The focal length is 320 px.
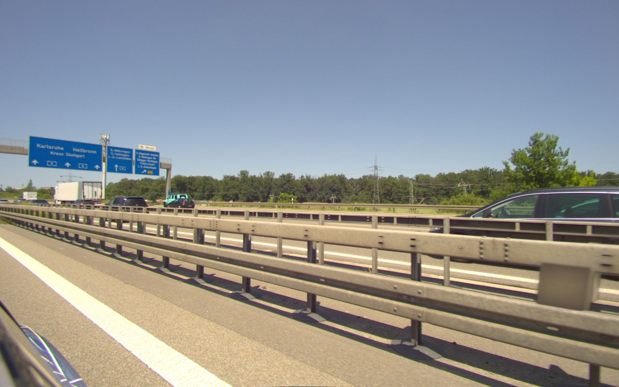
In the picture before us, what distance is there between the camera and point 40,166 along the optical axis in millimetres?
45175

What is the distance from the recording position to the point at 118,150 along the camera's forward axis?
5279 centimetres

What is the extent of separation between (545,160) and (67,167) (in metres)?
58.4

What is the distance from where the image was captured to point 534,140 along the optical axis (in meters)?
26.9

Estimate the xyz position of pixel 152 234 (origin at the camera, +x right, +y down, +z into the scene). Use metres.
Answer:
(-6.85, 1.85, 14.43)

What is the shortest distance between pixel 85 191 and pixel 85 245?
4592 centimetres

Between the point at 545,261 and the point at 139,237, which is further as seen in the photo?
the point at 139,237

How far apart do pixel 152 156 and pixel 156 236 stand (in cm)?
4890

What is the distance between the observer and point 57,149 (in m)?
46.8

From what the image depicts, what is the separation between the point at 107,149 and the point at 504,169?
179ft

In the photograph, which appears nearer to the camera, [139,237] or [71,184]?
[139,237]

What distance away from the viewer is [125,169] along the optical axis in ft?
175

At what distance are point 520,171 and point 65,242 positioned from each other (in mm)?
30336

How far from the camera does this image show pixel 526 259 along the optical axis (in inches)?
94.2

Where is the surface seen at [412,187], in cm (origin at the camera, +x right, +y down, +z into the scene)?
(2003, -88, 5967)

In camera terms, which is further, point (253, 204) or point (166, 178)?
point (166, 178)

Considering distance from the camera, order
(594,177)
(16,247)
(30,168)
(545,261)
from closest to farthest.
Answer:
(545,261), (16,247), (594,177), (30,168)

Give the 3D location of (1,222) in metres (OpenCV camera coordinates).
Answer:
(-20.00, 1.92, 21.19)

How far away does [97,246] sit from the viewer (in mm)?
10396

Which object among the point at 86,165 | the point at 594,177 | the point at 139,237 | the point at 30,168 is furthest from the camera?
the point at 86,165

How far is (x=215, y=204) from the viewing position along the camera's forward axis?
152 ft

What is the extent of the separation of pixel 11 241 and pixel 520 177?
3183 centimetres

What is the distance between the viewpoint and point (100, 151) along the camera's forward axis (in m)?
50.8
